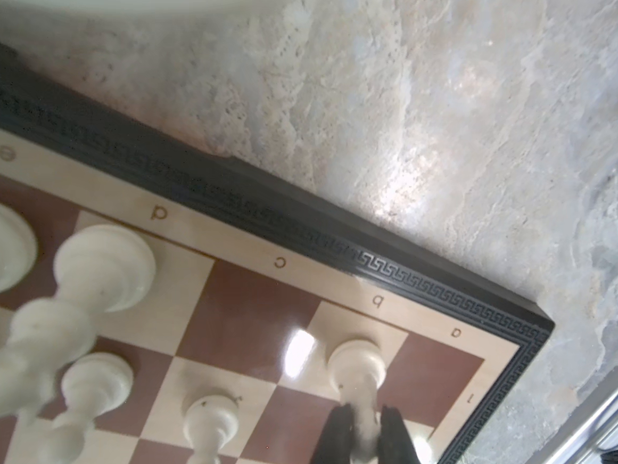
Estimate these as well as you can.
Panning which way, left or right, would carry the white pawn at (211, 416) out of view before it ever reaches the centre?
right
Turning the picture 90 degrees anticlockwise into portrait, which half would hold the white pawn at (211, 416), the top or bottom?
bottom
